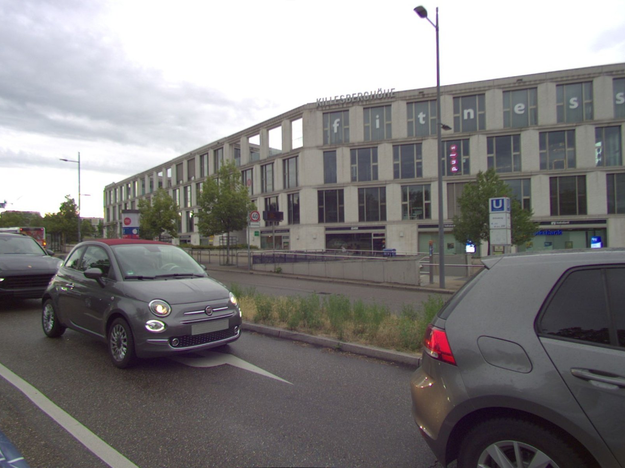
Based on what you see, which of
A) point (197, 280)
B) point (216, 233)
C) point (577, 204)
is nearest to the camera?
point (197, 280)

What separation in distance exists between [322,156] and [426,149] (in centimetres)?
1024

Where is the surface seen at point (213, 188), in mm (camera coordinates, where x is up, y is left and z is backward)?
(2740, 6139, -23878)

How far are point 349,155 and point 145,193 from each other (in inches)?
1944

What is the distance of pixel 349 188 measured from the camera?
39.6 metres

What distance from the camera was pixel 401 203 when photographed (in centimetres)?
3853

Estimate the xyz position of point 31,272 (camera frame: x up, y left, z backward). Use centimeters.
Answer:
(-79, 593, -793)

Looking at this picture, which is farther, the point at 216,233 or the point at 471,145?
the point at 471,145

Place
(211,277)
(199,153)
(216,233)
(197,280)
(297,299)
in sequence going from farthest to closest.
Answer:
1. (199,153)
2. (216,233)
3. (297,299)
4. (211,277)
5. (197,280)

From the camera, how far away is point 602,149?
124 ft

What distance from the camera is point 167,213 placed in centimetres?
2884

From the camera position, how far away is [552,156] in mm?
43955

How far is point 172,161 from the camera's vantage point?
2557 inches

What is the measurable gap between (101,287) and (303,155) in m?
37.3

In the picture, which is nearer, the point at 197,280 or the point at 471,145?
the point at 197,280

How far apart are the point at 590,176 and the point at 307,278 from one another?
29.8m

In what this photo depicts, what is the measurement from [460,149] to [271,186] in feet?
67.5

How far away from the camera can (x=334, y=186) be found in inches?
1573

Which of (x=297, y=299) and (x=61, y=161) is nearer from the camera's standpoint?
(x=297, y=299)

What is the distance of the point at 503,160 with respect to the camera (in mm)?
47242

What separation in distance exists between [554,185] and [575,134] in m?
4.54

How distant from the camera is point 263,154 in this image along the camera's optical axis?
46.0m

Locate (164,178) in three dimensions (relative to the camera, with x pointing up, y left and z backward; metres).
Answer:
(9.50, 26.13, -67.37)
